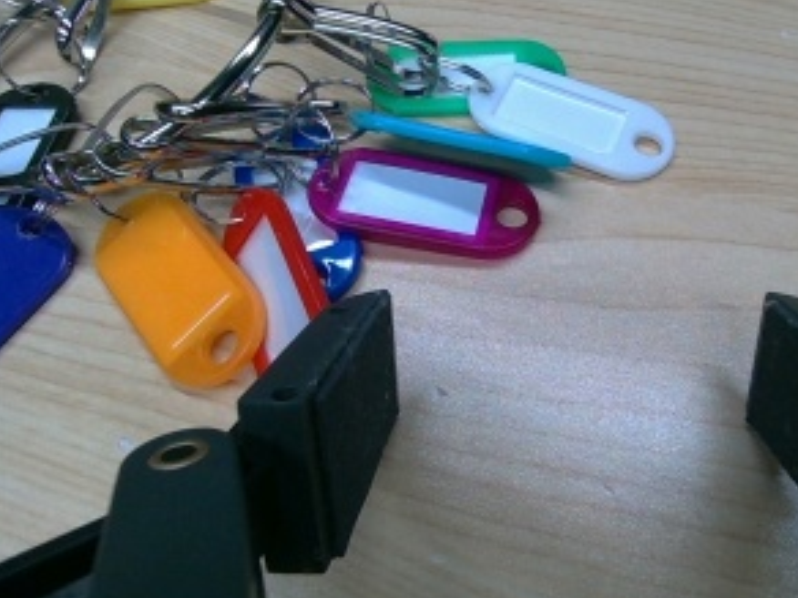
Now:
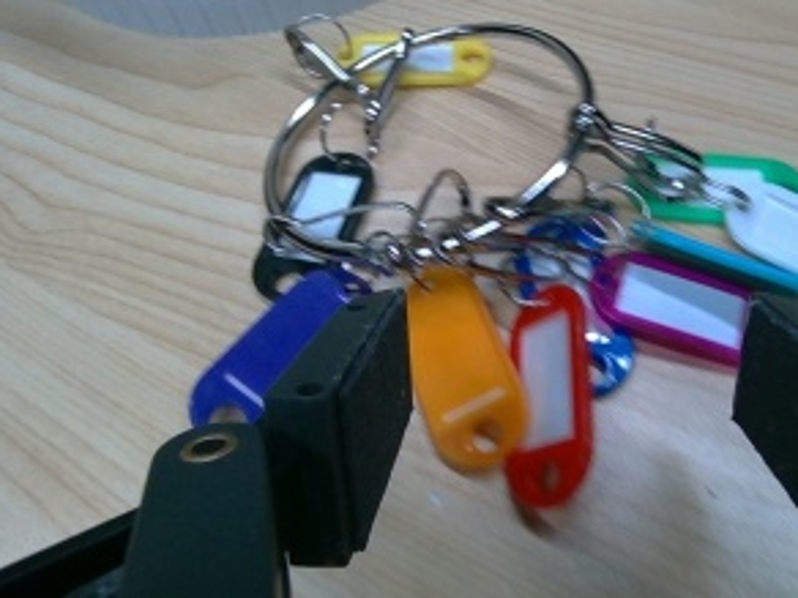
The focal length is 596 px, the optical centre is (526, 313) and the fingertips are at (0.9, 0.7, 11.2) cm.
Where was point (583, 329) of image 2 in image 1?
[296, 236]
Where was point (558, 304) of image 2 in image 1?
[259, 213]
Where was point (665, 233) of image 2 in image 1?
[393, 123]
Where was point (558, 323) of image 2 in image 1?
[267, 234]
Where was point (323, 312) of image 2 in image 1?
out of view
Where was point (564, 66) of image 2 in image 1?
out of view
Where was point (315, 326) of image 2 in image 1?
out of view
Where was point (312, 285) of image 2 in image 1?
out of view
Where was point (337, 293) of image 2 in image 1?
[16, 233]
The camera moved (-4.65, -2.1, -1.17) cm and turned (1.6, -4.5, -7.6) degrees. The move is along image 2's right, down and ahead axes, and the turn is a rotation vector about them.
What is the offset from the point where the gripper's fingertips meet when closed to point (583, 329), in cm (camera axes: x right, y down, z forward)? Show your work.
In image 1: (296, 236)
Lens distortion: small
With the camera's turn undone = (296, 236) rotated by (-1.6, 4.5, 7.6) degrees = (360, 229)
Parallax in x = 360 - 583 = -223 px
Pixels from centre = 360 - 526 = -166 px
Depth = (focal length · move right - pixels from centre · move ahead) / parallax = (596 · (-4.65) - (-166) · (-1.17)) / (-223) = (-2771.4 - 194.22) / (-223) = -2965.62 / (-223) = 13.3 cm
Right of the camera = (x - centre x) · depth / focal length = (583 - 526) · 13.3 / 596 = 1.3 cm
Down from the camera = (y - centre y) · depth / focal length = (329 - 313) · 13.3 / 596 = 0.4 cm
Offset = (right, down, depth) - fingertips = (1.3, 0.4, 13.3) - (0.9, 0.7, 11.2) = (0.4, -0.3, 2.1) cm
Between the fingers? no
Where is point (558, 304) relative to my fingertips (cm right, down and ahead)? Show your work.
In image 1: (259, 213)
Lens distortion: small
With the camera's turn undone = (259, 213) rotated by (-1.6, 4.5, 7.6) degrees = (328, 203)
Parallax in x = 328 - 558 = -230 px
Pixels from centre = 328 - 526 = -198 px
Depth = (focal length · move right - pixels from centre · move ahead) / parallax = (596 · (-4.65) - (-198) · (-1.17)) / (-230) = (-2771.4 - 231.66) / (-230) = -3003.06 / (-230) = 13.1 cm
Right of the camera = (x - centre x) · depth / focal length = (558 - 526) · 13.1 / 596 = 0.7 cm
Down from the camera = (y - centre y) · depth / focal length = (304 - 313) · 13.1 / 596 = -0.2 cm
Offset = (right, down, depth) - fingertips = (0.7, -0.2, 13.1) - (0.9, 0.7, 11.2) = (-0.2, -0.9, 1.9) cm
Between the fingers? no
